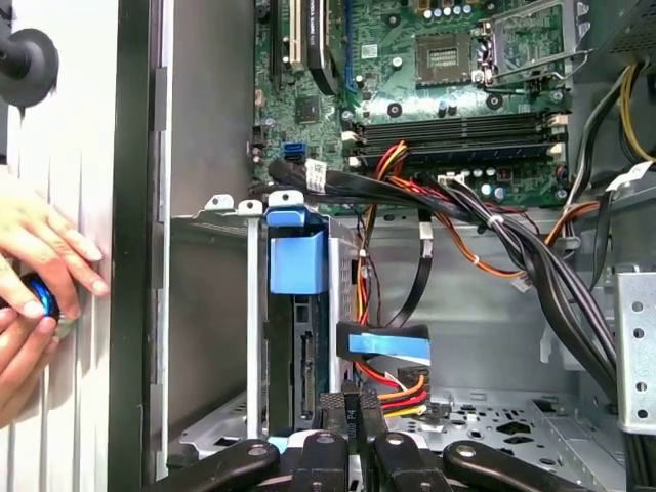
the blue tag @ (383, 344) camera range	13.9 cm
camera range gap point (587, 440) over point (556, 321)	5.1 cm
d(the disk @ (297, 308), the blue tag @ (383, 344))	6.2 cm
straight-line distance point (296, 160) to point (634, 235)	23.1 cm
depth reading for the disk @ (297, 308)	19.2 cm
